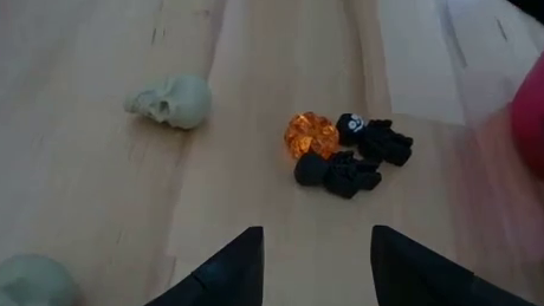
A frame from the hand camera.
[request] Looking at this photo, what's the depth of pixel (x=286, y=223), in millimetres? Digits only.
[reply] 148
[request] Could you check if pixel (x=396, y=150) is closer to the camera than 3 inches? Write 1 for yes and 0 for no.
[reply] 0
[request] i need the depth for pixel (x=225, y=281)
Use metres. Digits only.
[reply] 0.071
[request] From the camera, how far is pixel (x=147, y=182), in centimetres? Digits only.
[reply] 14.7
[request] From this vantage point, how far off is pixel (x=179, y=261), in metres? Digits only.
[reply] 0.131
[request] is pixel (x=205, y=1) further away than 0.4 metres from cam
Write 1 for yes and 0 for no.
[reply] 0
